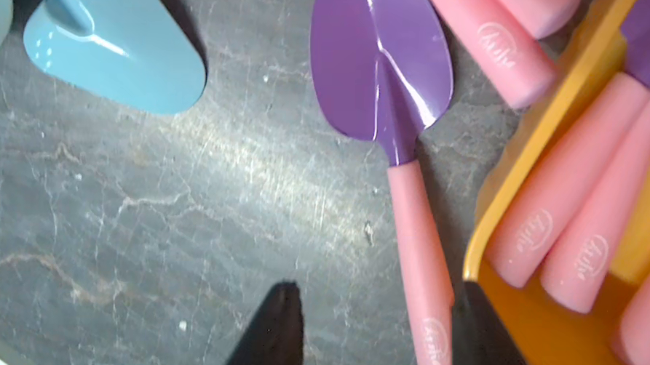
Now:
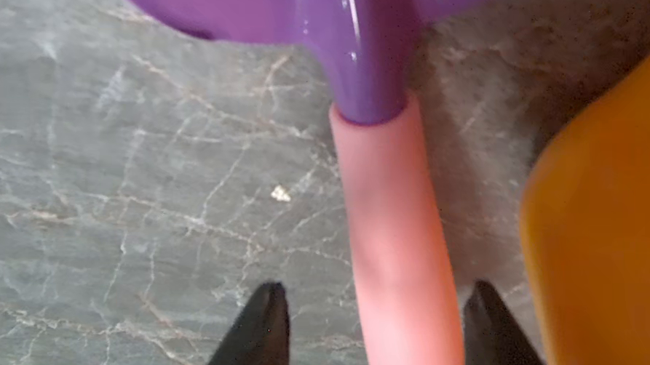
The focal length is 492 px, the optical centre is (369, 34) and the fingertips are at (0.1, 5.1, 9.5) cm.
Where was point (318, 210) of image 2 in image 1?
[385, 242]
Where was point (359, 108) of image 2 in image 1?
[394, 160]
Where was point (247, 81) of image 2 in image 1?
[357, 162]
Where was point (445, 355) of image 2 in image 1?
[440, 291]
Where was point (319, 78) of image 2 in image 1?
[383, 159]
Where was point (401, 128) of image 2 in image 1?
[410, 167]
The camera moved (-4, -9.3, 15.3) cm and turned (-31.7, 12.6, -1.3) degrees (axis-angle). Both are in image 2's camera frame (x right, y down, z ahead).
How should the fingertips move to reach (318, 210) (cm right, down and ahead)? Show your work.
Same point in image 1: (385, 242)
Lens distortion: small
With the camera's turn undone = (385, 242) rotated by (31.7, -12.6, 1.3) degrees = (274, -43)
Shift in y = -43 - 210 = -253 px
Pixels from centre = -43 - 34 = -77 px
Depth = (focal length * move down - pixels from centre * move ahead) / shift = (492 * (-9.3) - (-77) * 15.3) / (-253) = (-4575.6 - (-1178.1)) / (-253) = -3397.5 / (-253) = 13.4 cm
Right of the camera: about -1.4 cm
Down from the camera: about 4.5 cm
From the fingertips = (right, down, depth) - fingertips = (-1.4, 4.5, 13.4) - (0.1, 5.1, 9.5) = (-1.5, -0.6, 3.9) cm
Between the fingers? no
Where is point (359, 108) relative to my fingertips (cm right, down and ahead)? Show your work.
Same point in image 1: (394, 160)
Lens distortion: small
With the camera's turn undone = (394, 160) rotated by (31.7, -12.6, 1.3) degrees = (282, -122)
Shift in y = -122 - 108 = -230 px
Pixels from centre = -122 - 34 = -156 px
Depth = (focal length * move down - pixels from centre * move ahead) / shift = (492 * (-9.3) - (-156) * 15.3) / (-230) = (-4575.6 - (-2386.8)) / (-230) = -2188.8 / (-230) = 9.5 cm
Right of the camera = (x - centre x) * depth / focal length = (359 - 369) * 9.5 / 492 = -0.2 cm
Down from the camera = (y - centre y) * depth / focal length = (108 - 34) * 9.5 / 492 = 1.4 cm
From the fingertips = (right, down, depth) - fingertips = (-0.2, 1.4, 9.5) - (0.1, 5.1, 9.5) = (-0.3, -3.7, 0.0) cm
Between the fingers? no
